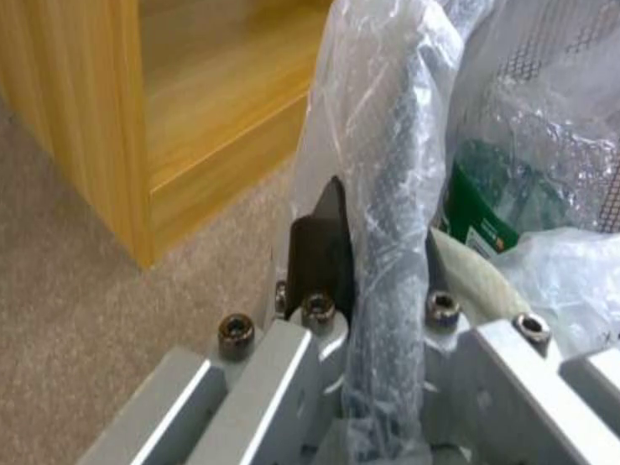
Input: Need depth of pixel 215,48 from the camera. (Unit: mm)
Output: 689 millimeters
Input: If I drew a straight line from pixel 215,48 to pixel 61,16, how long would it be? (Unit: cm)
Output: 29.6 centimeters
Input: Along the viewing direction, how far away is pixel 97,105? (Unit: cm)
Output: 43.7 centimeters
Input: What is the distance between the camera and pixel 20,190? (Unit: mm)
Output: 553 millimeters
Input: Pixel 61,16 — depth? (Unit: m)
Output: 0.418 meters
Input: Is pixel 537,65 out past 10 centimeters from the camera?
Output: yes
